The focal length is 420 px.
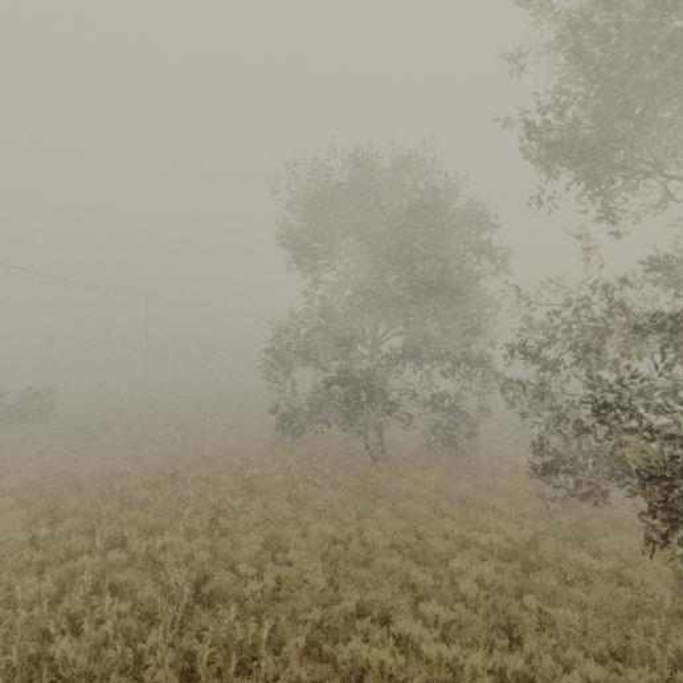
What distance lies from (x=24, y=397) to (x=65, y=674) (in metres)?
27.4

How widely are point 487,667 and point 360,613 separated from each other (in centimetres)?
263

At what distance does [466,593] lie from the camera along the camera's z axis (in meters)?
8.70

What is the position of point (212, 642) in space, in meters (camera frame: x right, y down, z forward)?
(-2.08, 4.81, 6.84)

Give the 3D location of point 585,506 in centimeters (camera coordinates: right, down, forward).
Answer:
(729, 491, 1334)

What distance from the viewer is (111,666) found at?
649 centimetres

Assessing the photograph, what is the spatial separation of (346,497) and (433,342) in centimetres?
964

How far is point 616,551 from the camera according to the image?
34.4ft

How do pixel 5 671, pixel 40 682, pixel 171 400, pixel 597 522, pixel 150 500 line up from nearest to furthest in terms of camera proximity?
pixel 40 682
pixel 5 671
pixel 597 522
pixel 150 500
pixel 171 400

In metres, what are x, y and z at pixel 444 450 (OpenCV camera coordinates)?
(4.64, 4.95, 19.87)

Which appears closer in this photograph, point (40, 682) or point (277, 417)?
point (40, 682)

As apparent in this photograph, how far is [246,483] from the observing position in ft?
48.0

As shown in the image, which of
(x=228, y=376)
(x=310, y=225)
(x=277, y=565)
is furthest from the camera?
(x=228, y=376)

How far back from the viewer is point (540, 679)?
660cm

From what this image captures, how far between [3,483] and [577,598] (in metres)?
17.3

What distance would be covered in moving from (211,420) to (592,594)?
81.4ft

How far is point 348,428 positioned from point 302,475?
3.14m

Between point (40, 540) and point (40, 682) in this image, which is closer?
point (40, 682)

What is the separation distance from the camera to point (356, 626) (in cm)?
762

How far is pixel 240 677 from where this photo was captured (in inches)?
232

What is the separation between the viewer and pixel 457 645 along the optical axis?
688cm

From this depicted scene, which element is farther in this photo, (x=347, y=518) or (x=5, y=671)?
(x=347, y=518)

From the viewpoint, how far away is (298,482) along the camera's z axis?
1553 cm
